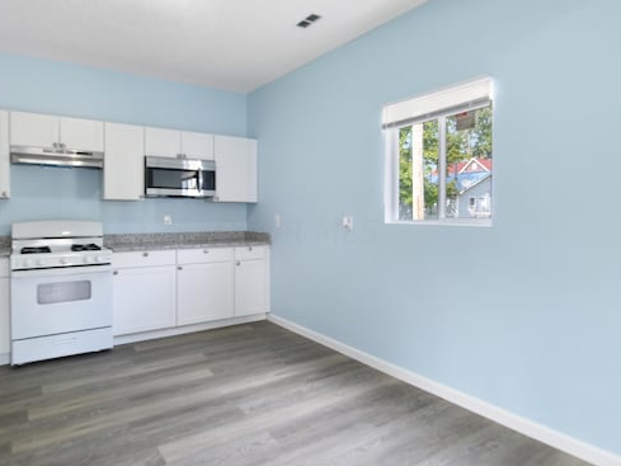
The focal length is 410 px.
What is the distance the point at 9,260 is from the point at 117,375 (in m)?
1.27

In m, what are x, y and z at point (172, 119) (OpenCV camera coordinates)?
(-1.57, -1.28, 4.60)

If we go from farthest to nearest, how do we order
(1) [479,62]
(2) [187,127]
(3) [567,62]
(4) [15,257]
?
(2) [187,127], (4) [15,257], (1) [479,62], (3) [567,62]

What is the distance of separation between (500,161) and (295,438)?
199 cm

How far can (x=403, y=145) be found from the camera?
3.27 m

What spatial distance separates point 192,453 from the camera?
2129 mm

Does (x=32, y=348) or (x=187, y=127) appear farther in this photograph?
(x=187, y=127)

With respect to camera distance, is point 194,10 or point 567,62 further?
point 194,10

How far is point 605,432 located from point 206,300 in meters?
3.35

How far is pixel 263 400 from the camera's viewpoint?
274 cm

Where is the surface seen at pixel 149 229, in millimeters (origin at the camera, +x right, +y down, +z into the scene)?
(-1781, -42, 4473)

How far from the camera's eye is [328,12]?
303cm

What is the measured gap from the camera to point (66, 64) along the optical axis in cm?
393

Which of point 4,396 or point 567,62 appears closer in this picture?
point 567,62

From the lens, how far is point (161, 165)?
4177 millimetres

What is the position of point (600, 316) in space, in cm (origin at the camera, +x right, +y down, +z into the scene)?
(143, 41, 209)

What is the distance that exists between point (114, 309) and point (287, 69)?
9.53 feet

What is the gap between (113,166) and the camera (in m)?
3.93

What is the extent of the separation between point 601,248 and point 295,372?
2177mm

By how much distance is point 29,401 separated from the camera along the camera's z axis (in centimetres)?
265

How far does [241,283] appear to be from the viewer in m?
4.50

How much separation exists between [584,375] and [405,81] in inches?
84.8

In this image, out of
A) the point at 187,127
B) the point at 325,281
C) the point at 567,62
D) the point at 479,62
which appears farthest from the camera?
the point at 187,127
